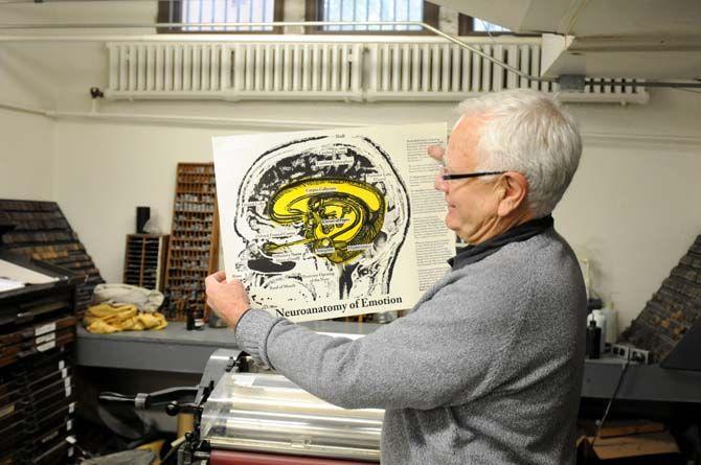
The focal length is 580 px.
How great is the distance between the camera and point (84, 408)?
3529 millimetres

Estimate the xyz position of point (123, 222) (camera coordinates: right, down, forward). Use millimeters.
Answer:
(-1485, -69, 3807)

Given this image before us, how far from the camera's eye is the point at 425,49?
3441mm

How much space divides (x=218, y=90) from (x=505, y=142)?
3.02 m

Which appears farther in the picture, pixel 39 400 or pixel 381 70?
pixel 381 70

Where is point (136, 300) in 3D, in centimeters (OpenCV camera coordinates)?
(-122, 39, 332)

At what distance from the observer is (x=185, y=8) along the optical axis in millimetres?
3824

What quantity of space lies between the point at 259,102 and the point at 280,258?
248cm

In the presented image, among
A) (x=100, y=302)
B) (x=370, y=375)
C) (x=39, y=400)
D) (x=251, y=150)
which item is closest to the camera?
(x=370, y=375)

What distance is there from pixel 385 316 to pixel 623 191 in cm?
159

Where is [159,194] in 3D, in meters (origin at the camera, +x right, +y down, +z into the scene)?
(-1.23, -0.24, 3.75)

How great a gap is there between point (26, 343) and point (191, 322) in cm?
86

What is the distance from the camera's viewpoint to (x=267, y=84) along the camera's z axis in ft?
11.7

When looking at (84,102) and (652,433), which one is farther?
(84,102)

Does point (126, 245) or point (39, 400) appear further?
point (126, 245)

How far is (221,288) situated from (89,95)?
3170 mm

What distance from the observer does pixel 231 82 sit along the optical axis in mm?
3660

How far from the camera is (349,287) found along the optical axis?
56.1 inches

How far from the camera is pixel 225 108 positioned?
3.71 metres

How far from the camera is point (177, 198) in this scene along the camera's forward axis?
3656 millimetres

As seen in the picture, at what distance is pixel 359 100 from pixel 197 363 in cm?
180

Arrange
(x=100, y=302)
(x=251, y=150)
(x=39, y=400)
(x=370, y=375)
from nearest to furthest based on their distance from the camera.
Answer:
(x=370, y=375)
(x=251, y=150)
(x=39, y=400)
(x=100, y=302)

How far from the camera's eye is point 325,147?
1454 millimetres
